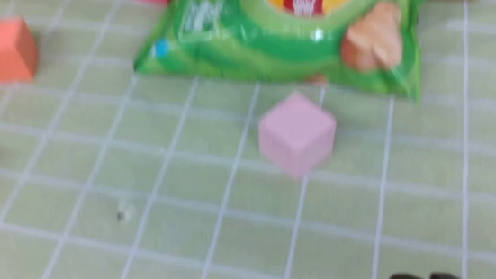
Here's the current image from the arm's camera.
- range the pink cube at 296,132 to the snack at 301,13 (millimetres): 89
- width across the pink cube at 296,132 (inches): 2
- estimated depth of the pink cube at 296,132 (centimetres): 34
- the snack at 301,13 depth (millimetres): 375
